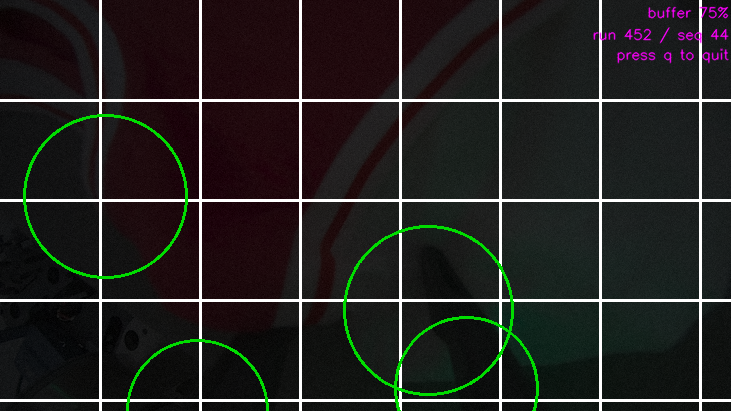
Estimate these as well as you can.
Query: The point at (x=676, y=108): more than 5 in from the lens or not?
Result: nope
